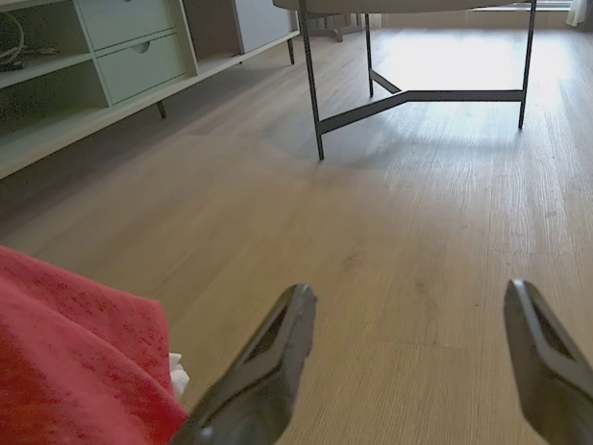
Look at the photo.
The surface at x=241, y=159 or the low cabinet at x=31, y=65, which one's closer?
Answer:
low cabinet at x=31, y=65
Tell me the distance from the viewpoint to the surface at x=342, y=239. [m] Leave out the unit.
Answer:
1.05
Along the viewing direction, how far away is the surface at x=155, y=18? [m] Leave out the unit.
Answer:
1.61
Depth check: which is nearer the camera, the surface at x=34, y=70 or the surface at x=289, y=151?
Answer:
surface at x=34, y=70
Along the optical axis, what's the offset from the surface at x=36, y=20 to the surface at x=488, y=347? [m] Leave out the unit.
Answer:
-0.71
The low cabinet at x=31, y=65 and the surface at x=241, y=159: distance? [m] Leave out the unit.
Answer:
0.56
